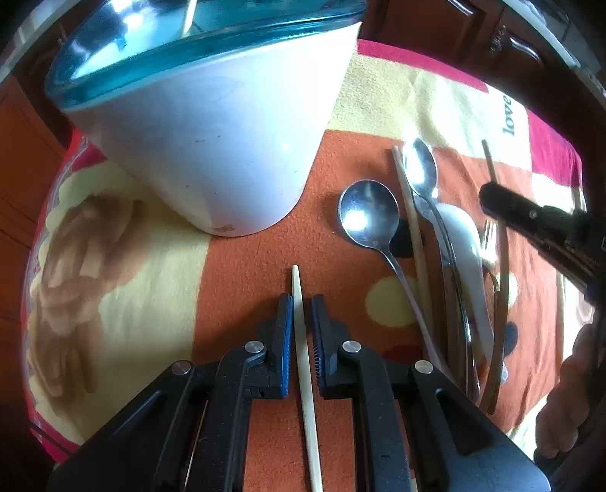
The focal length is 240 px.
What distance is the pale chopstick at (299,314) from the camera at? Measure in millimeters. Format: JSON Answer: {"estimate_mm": 121}
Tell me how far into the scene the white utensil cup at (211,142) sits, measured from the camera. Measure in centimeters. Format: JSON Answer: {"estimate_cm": 5.4}
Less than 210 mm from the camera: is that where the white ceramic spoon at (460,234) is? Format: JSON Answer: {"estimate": true}
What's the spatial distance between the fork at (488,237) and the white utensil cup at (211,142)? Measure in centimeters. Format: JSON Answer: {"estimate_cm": 20.0}
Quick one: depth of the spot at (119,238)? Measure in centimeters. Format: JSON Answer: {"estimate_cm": 13.3}
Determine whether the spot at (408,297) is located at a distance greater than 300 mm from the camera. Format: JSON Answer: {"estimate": false}
